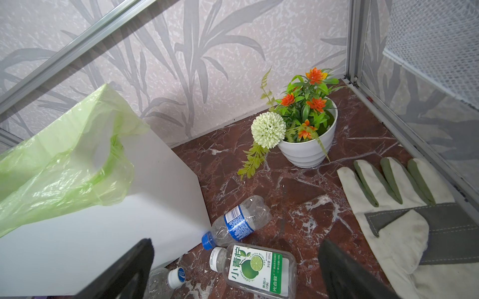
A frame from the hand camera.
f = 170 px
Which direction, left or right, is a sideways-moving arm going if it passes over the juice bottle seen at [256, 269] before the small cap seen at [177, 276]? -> left
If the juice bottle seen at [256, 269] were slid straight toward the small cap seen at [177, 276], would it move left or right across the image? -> left
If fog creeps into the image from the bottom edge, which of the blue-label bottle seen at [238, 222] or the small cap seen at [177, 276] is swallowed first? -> the small cap
